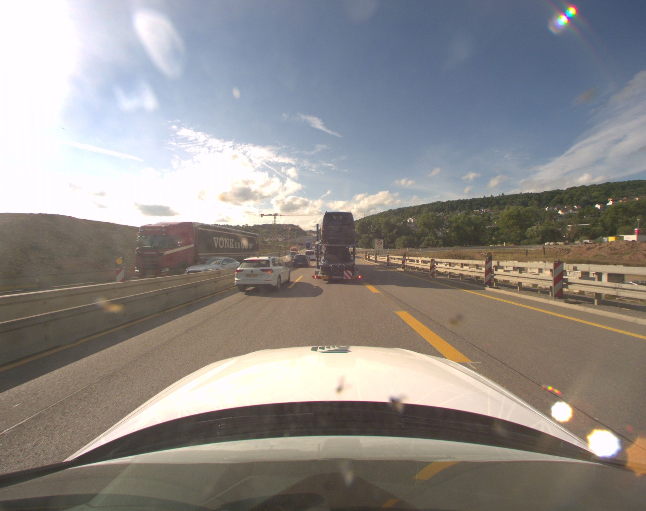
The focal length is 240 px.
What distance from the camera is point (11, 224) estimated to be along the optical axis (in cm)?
1716

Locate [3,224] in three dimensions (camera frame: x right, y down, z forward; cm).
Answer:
(-2240, -200, 1669)

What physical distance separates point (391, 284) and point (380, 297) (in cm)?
403

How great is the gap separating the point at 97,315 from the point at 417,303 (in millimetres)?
7771

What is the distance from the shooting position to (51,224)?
19.9 m

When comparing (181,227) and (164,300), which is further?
(181,227)

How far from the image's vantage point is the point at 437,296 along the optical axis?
8567mm

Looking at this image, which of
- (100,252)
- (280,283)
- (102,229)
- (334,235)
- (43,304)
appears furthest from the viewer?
(102,229)

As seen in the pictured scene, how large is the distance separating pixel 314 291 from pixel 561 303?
7823mm

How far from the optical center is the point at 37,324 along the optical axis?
153 inches

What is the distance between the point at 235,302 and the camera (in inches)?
318

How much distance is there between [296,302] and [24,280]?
13936 mm

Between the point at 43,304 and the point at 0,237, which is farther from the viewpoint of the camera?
the point at 0,237

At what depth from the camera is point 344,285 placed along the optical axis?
11776mm

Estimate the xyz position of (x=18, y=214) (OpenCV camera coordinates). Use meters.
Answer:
(-25.00, -3.11, 19.55)

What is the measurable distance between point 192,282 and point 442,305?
934 cm

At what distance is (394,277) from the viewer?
50.0 feet

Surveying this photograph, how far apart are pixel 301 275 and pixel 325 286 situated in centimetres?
626

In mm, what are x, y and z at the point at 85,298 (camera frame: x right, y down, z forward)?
(-5927, 1076, 5917)

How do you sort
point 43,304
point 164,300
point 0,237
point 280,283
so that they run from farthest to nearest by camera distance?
point 0,237
point 280,283
point 164,300
point 43,304

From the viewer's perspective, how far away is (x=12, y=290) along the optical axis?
36.0 feet

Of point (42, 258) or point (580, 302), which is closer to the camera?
point (580, 302)

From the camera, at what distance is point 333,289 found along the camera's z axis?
34.6 ft
